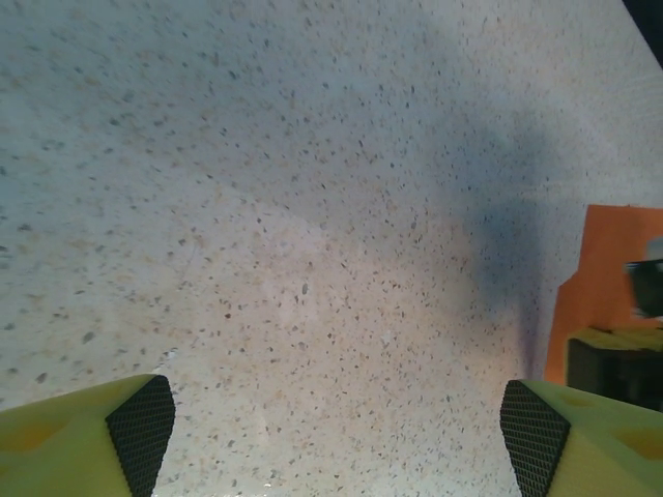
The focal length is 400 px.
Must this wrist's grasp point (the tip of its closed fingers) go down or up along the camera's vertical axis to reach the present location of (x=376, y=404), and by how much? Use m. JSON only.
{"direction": "down", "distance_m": 0.055}

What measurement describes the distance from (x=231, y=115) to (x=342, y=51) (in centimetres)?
7.8

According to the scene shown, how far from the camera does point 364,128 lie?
22.6 cm

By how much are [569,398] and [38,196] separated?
0.168 meters

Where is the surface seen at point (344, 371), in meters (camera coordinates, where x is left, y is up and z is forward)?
(-0.007, -0.066, 0.217)

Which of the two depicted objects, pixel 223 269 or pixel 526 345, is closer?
pixel 223 269

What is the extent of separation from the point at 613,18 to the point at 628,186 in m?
0.182

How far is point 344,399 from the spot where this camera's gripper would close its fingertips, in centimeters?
13.2

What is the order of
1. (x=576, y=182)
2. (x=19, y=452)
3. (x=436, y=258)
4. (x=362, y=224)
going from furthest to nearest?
1. (x=576, y=182)
2. (x=436, y=258)
3. (x=362, y=224)
4. (x=19, y=452)

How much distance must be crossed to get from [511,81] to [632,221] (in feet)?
0.480

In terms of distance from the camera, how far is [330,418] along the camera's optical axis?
0.694ft

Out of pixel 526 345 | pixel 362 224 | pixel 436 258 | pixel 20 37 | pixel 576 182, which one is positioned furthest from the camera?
pixel 576 182

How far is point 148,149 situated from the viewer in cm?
16.1

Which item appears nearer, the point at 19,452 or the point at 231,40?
the point at 19,452

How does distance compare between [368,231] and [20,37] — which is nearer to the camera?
[20,37]

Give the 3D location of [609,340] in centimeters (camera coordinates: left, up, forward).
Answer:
(-15.1, -5.0, 21.7)

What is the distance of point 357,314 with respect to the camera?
223mm

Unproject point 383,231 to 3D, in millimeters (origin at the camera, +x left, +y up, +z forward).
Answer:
(-30, 10, 234)

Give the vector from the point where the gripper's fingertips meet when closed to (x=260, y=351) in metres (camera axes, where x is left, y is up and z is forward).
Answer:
(0.034, -0.014, 0.095)

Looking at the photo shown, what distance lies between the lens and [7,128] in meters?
0.135

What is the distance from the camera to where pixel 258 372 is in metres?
0.188

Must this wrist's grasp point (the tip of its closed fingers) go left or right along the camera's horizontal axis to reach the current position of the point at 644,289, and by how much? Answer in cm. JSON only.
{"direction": "right", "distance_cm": 12.4}

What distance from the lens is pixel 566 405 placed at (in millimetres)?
74

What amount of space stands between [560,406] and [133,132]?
16.5cm

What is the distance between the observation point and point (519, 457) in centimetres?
8.5

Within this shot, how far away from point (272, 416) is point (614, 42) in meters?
0.508

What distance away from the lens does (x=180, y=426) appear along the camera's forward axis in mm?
167
